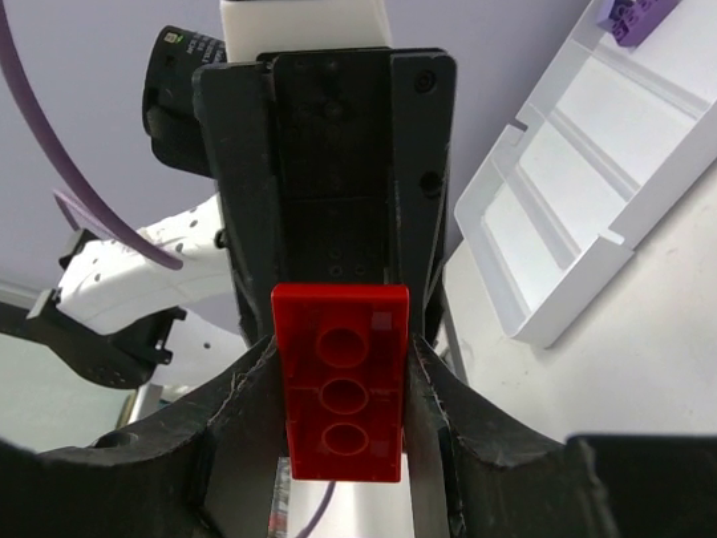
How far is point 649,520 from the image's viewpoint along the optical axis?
3.0 cm

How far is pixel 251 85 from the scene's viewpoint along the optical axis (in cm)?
16.3

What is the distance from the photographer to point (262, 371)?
11.1 cm

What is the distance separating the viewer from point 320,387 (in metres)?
0.132

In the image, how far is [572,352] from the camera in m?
0.474

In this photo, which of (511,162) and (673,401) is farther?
(511,162)

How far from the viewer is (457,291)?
0.717 meters

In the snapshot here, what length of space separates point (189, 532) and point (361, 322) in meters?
0.064

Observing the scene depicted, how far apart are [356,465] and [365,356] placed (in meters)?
0.040

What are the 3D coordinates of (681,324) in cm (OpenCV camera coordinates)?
(23.9, 4.1, 38.0)

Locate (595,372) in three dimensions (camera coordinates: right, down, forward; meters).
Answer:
(0.203, 0.089, 0.441)

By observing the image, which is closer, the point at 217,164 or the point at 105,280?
the point at 217,164

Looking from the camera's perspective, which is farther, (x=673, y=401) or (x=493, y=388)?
(x=493, y=388)

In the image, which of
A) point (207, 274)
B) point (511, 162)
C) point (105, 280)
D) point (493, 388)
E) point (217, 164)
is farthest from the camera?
point (511, 162)

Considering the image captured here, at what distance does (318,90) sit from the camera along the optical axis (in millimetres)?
171

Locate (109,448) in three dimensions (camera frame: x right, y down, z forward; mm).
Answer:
(-34, 24, 70)

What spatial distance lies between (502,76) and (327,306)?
24.68 inches

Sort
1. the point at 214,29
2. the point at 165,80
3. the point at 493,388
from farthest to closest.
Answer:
the point at 214,29 > the point at 493,388 > the point at 165,80

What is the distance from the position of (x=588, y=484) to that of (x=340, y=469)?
123mm

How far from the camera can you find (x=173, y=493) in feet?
0.199

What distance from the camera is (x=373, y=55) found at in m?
0.168

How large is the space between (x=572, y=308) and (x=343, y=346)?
40.1 cm

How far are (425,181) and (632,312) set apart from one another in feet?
1.091
